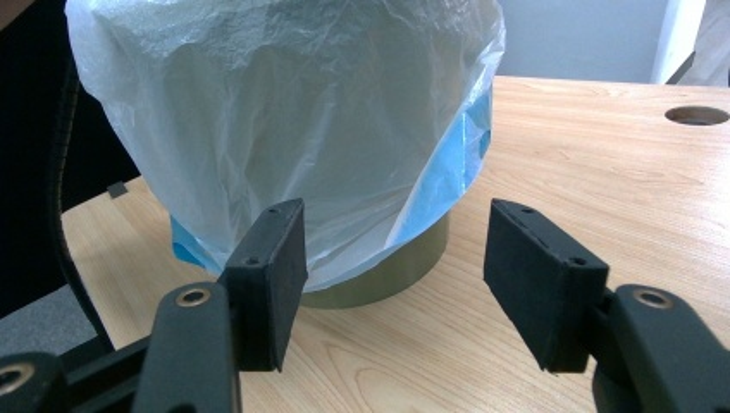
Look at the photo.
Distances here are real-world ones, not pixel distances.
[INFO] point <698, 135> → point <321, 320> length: 15.1 in
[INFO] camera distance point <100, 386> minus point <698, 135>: -11.2 in
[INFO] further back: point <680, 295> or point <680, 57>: point <680, 57>
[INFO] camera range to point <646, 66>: 59.0 in
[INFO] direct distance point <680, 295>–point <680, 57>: 86.0 in
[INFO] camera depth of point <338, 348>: 9.1 in
